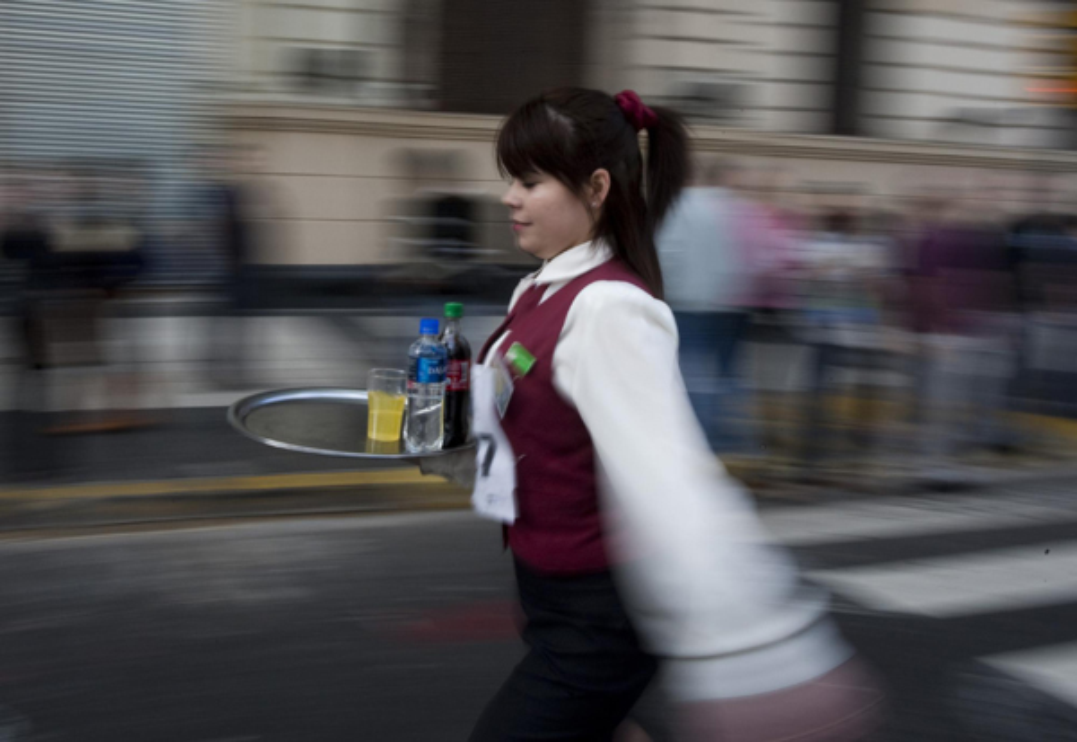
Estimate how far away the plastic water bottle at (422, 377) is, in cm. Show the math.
Edge pixels: (428, 318), (423, 453)
Physical size ~ 22.8 cm
Apparent size = sqrt((428 - 423)**2 + (453 - 318)**2) = 135 px
Focal length ~ 1230 px
Depth = focal length * physical size / apparent size = 1230 * 22.8 / 135 = 207.7 cm
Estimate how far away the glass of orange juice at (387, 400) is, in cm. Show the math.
Edge pixels: (387, 368), (385, 442)
Physical size ~ 12.9 cm
Apparent size = sqrt((387 - 385)**2 + (442 - 368)**2) = 74 px
Depth = focal length * physical size / apparent size = 1230 * 12.9 / 74 = 214.4 cm
